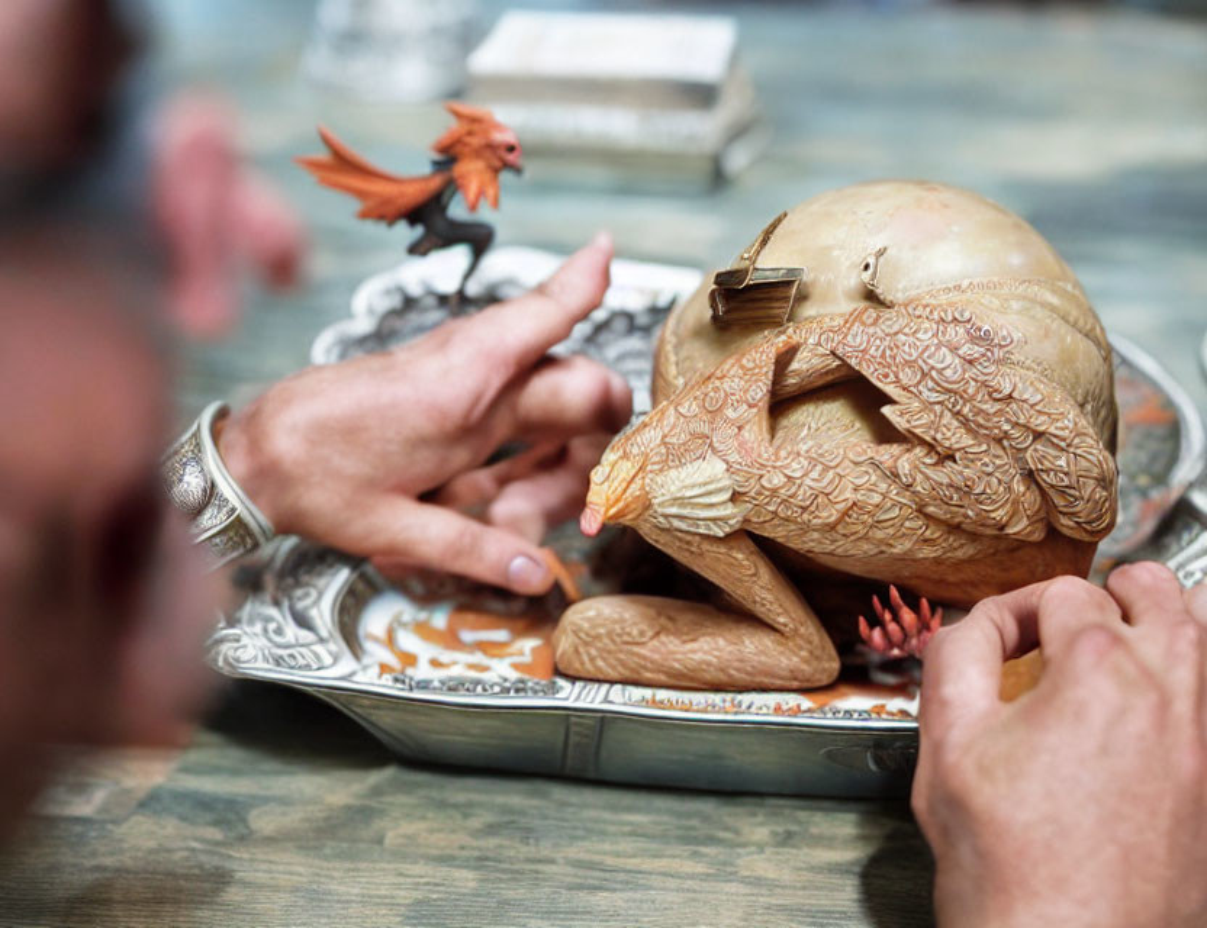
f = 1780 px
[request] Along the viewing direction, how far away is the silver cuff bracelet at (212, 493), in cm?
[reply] ~72.7 cm
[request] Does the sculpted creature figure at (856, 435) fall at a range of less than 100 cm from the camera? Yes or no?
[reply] Yes
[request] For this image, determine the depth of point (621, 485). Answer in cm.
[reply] ~68.0 cm
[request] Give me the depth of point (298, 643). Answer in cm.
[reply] ~74.0 cm
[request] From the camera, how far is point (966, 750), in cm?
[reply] ~61.1 cm
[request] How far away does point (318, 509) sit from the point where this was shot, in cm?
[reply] ~76.7 cm
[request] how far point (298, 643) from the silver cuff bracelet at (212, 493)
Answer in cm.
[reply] ~7.2 cm
